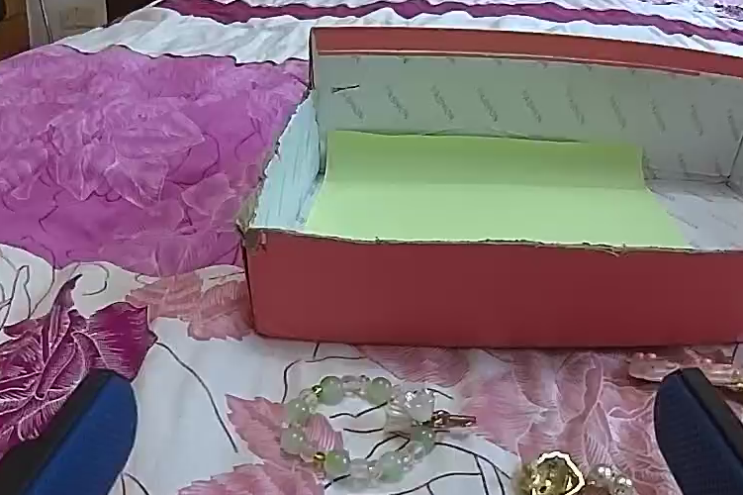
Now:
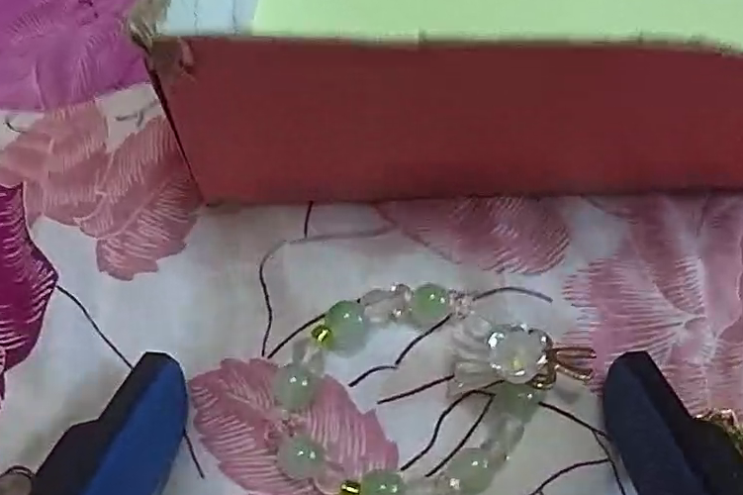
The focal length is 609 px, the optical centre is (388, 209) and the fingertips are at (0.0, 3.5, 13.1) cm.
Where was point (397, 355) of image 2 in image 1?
[358, 412]
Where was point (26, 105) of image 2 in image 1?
[148, 272]
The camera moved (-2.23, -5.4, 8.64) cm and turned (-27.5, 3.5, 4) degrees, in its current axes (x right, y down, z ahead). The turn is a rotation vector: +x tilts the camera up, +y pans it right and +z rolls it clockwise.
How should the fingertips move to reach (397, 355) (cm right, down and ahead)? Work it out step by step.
Same point in image 1: (358, 412)
Lens distortion: small
With the camera's turn undone = (358, 412) rotated by (27.5, -3.5, -4) degrees = (325, 115)
Disparity in y = 115 - 355 = -240 px
Pixels from centre = 115 - 209 = -94 px
Depth = (focal length * move down - pixels from centre * move ahead) / disparity = (609 * (-5.4) - (-94) * 8.64) / (-240) = (-3288.6 - (-812.16)) / (-240) = -2476.44 / (-240) = 10.3 cm
Right of the camera = (x - centre x) * depth / focal length = (397 - 388) * 10.3 / 609 = 0.2 cm
Down from the camera = (y - centre y) * depth / focal length = (355 - 209) * 10.3 / 609 = 2.5 cm
Offset = (right, down, depth) - fingertips = (0.2, 2.5, 10.3) - (0.0, 3.5, 13.1) = (0.2, -1.0, -2.8) cm
Would the fingertips close on that exact spot? maybe
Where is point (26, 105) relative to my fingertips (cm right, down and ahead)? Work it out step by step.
Same point in image 1: (148, 272)
Lens distortion: too large to triangulate
Depth: about 14.3 cm
Right of the camera: about -9.9 cm
Down from the camera: about -2.8 cm
Offset = (right, down, depth) - fingertips = (-9.9, -2.8, 14.3) - (0.0, 3.5, 13.1) = (-9.9, -6.3, 1.2) cm
Would the fingertips close on that exact spot? no
